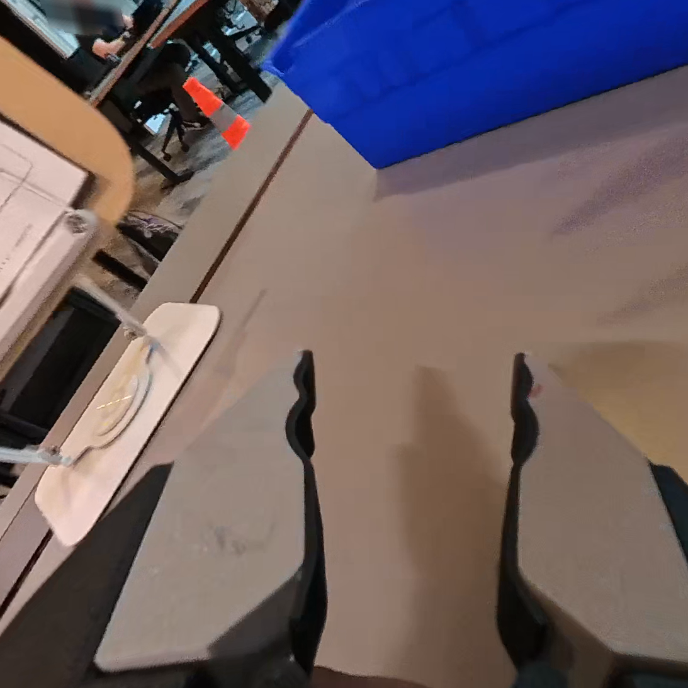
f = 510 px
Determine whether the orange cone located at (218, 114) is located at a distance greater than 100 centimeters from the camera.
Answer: yes
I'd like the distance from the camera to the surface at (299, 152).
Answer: about 56.0 centimeters
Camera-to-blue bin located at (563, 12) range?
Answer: about 24.7 centimeters
